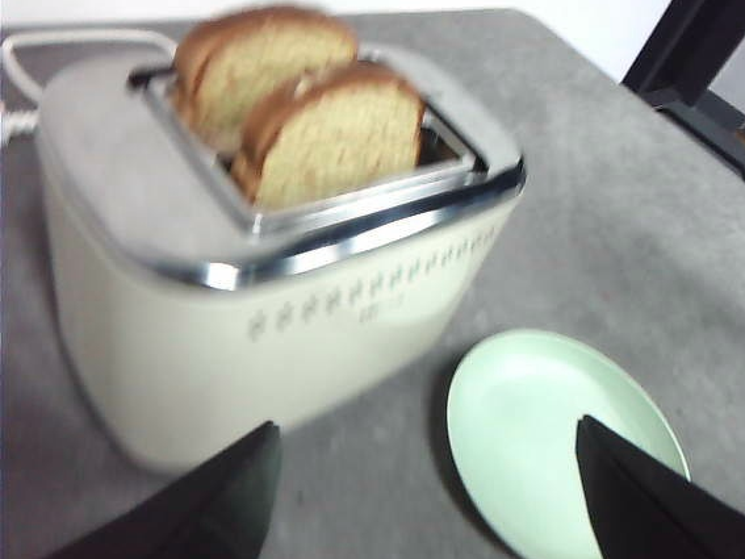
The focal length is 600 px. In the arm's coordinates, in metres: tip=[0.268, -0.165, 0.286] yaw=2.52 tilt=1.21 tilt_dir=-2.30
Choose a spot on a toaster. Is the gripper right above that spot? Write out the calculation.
Toaster: pixel (263, 305)
Where the gripper would land: below the picture
Gap right in the picture ~ -0.050 m
Gap up in the picture ~ 0.119 m
Picture right, in the arm's axes = (cos(yaw), sin(yaw)) = (cos(2.52), sin(2.52)) = (-0.813, 0.582)
Picture up, in the arm's axes = (-sin(yaw), cos(yaw)) = (-0.582, -0.813)
Move = gap right * picture right + gap up * picture up = -0.050 * (-0.813, 0.582) + 0.119 * (-0.582, -0.813) = (-0.029, -0.126) m
Target = tip + move = (0.268, -0.165) + (-0.029, -0.126) = (0.239, -0.291) m
Length of the move = sqrt((-0.029)**2 + (-0.126)**2) = 0.129 m
Lined up (within 0.02 m)? 0.129 >= 0.02, so no
